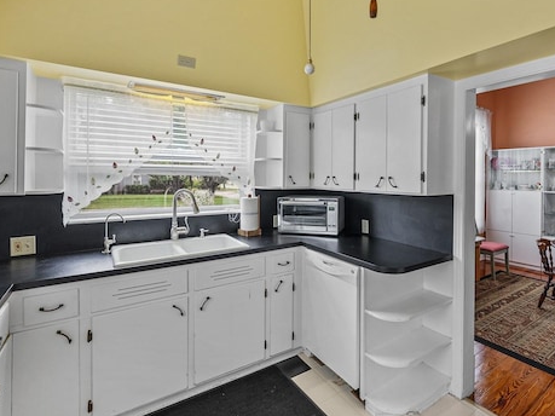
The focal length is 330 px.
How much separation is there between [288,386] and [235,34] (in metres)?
2.68

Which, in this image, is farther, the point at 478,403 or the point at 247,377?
the point at 247,377

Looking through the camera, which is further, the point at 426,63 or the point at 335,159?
the point at 335,159

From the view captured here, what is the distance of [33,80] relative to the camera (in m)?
2.25

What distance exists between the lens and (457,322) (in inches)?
86.1

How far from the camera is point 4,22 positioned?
77.0 inches

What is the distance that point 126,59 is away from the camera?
228 cm

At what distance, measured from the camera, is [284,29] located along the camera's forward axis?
273 centimetres

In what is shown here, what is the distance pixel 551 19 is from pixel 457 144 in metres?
0.90

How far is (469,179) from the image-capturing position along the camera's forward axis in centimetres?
208

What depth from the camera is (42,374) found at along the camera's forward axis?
1918 millimetres

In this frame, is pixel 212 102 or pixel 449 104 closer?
pixel 449 104

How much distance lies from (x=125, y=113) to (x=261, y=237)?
57.0 inches

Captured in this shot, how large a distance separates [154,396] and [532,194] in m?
5.43

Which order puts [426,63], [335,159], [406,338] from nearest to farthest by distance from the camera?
[426,63], [406,338], [335,159]

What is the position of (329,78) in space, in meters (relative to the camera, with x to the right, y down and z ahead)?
(0.46, -1.13, 2.70)

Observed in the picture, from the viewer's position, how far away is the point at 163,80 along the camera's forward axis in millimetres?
2410

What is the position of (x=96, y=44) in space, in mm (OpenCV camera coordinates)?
(-1148, -1064, 2181)

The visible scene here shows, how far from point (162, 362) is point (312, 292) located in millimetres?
1090

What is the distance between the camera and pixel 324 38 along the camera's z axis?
265 centimetres

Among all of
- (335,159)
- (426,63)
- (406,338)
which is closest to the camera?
(426,63)

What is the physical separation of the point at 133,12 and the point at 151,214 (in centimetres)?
148

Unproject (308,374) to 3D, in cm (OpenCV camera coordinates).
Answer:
(26, 124, 254)
